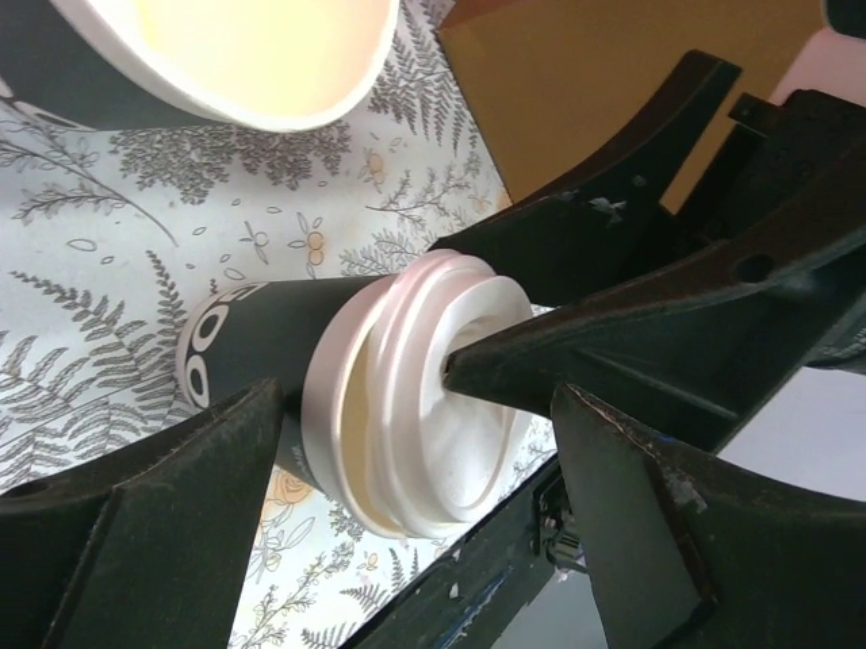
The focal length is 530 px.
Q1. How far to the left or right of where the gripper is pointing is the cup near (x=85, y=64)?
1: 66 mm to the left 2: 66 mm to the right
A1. 1

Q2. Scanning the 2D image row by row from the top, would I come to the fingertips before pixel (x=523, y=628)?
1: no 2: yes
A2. 2

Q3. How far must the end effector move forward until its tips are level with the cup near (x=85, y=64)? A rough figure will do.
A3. 25 mm

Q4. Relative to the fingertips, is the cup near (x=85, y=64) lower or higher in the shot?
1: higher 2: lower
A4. 1

